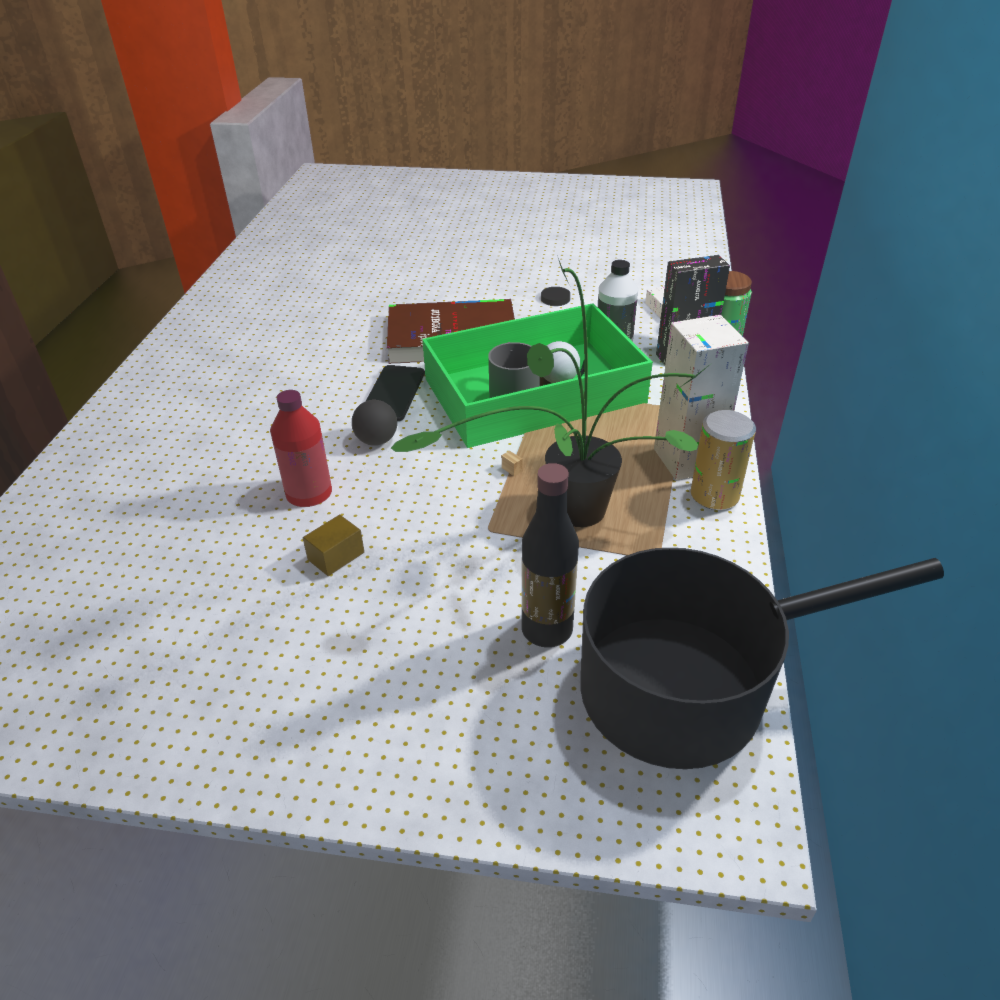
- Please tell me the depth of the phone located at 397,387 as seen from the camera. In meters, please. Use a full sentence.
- The phone located at 397,387 has a depth from the camera of 1.33 metres.
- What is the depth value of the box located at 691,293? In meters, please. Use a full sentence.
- From the lens, the box located at 691,293 is about 1.30 metres away.
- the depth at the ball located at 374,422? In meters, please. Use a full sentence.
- The image puts the ball located at 374,422 at a depth of 1.18 metres.
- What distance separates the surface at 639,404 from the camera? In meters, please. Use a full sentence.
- The surface at 639,404 has a depth from the camera of 1.30 metres.
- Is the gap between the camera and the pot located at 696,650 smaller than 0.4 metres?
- nope
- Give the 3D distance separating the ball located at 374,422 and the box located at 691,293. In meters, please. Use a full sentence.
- The box located at 691,293 lies at a distance from the ball located at 374,422 of about 0.54 metres.
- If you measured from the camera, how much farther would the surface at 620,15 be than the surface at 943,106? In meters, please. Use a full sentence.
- Along the optical axis, the surface at 620,15 is offset behind the surface at 943,106 by 2.70 metres.
